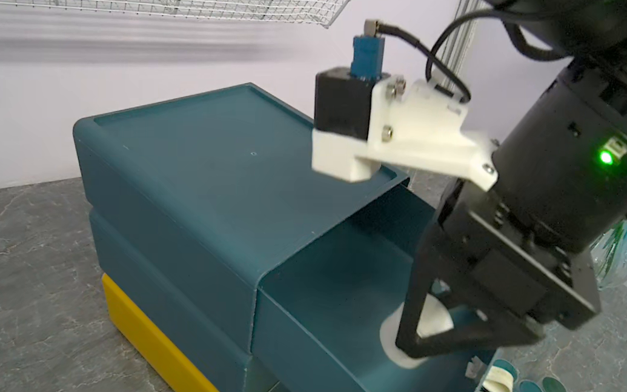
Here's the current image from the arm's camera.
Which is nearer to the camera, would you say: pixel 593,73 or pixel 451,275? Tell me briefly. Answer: Of pixel 593,73 and pixel 451,275, the shallower in depth is pixel 593,73.
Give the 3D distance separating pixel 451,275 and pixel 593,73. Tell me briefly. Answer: Measured in 3D, the distance from pixel 451,275 to pixel 593,73 is 9.2 cm.
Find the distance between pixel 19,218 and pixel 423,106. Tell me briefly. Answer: Pixel 423,106 lies at a distance from pixel 19,218 of about 56.3 cm.
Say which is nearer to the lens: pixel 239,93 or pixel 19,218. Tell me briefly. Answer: Of pixel 239,93 and pixel 19,218, the lower depth value goes to pixel 239,93.
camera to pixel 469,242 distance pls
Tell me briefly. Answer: In camera coordinates, pixel 469,242 has a depth of 17.0 cm.
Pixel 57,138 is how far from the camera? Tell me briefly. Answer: Pixel 57,138 sits 61.4 cm from the camera.
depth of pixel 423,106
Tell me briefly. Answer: Measured from the camera, pixel 423,106 is 19.8 cm away.
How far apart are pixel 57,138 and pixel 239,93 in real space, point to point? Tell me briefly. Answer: Between pixel 57,138 and pixel 239,93, the distance is 34.4 cm.
